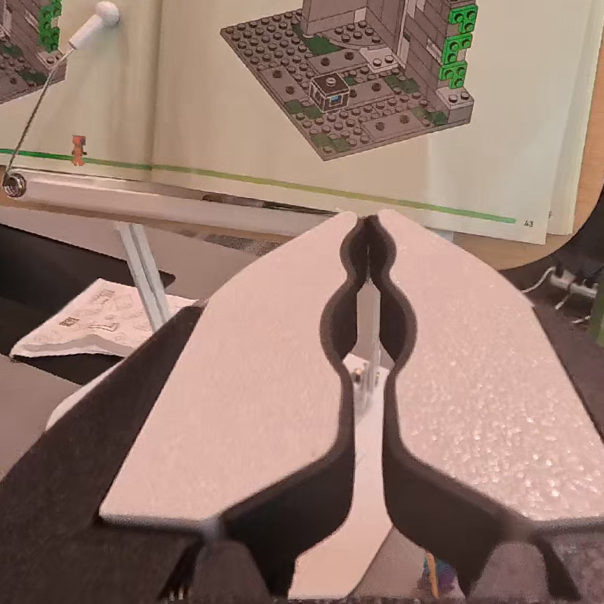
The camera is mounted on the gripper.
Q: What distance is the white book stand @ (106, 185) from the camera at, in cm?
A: 26.9
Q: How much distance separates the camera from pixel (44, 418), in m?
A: 0.396
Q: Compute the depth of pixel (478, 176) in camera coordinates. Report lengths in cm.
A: 22.0
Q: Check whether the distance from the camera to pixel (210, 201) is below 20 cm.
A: No.
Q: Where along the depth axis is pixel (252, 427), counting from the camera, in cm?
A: 7.8
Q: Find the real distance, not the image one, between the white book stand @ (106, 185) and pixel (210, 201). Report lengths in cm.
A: 5.3
